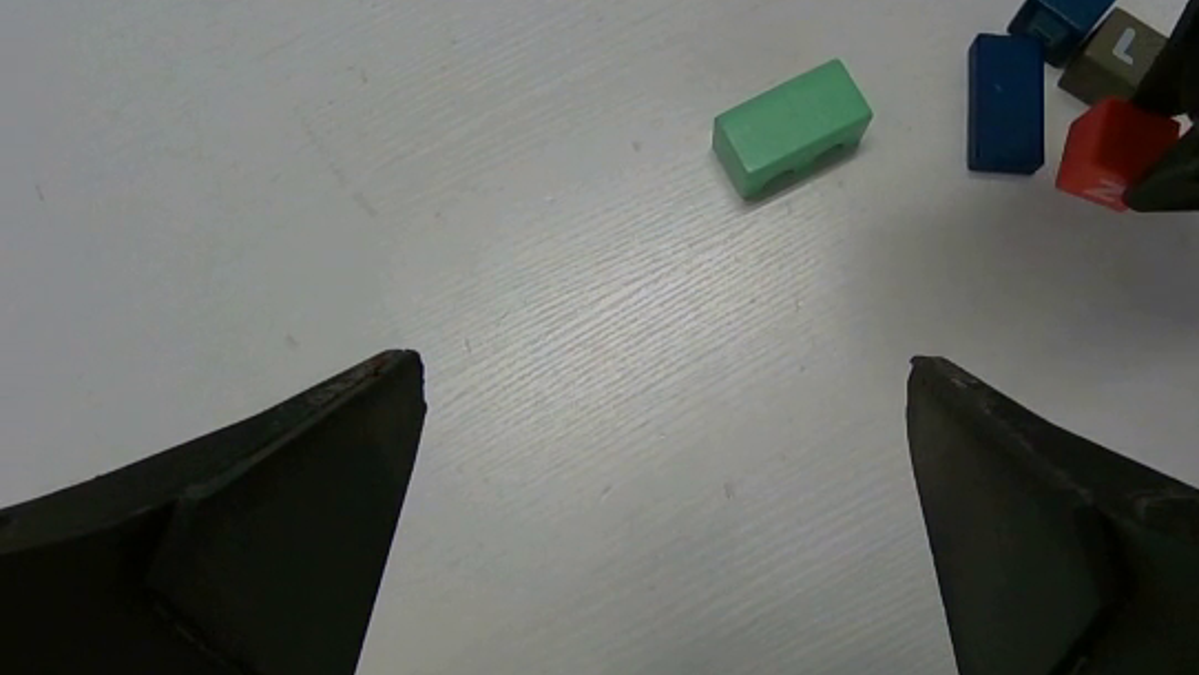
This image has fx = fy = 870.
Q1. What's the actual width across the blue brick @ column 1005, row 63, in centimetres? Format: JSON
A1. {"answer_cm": 3.1}

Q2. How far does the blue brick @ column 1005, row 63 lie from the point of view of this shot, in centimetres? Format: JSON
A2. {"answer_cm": 37.7}

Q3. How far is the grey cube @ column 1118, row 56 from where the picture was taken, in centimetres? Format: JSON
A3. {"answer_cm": 36.2}

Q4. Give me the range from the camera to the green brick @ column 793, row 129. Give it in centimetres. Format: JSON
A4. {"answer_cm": 35.2}

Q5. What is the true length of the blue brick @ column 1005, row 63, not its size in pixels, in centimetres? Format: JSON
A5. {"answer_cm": 6.1}

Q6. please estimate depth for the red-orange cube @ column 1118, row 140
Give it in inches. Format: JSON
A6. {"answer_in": 12.5}

